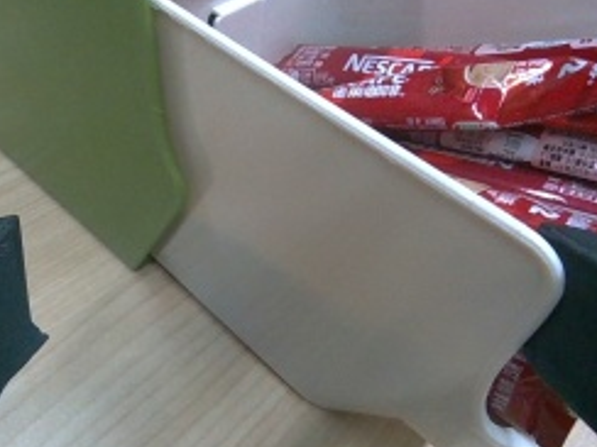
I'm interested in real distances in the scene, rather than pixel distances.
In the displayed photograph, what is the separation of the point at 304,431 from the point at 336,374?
0.104 feet

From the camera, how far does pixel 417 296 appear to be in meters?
0.10

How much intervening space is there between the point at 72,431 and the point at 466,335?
0.13 metres

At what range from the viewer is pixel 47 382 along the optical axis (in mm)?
167

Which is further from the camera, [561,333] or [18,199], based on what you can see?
[18,199]

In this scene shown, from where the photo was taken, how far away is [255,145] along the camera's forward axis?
4.20 inches

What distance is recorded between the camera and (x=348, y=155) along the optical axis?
0.296ft

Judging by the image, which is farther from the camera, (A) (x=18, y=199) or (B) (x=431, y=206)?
(A) (x=18, y=199)

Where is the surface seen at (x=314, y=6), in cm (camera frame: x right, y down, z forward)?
(0.6, -9.2, 22.7)

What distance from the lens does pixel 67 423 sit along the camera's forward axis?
16.0 centimetres

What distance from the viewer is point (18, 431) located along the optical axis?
156 millimetres

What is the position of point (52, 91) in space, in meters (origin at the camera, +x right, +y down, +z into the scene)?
(-0.077, -0.041, 0.157)

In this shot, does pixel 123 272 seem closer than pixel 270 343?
No

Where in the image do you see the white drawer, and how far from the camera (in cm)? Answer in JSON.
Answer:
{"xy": [341, 250], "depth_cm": 10.6}

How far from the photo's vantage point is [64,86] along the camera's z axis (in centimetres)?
15.1

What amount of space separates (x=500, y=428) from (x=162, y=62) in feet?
0.37

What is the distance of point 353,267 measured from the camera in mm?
107

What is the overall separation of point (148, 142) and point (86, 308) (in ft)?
0.27
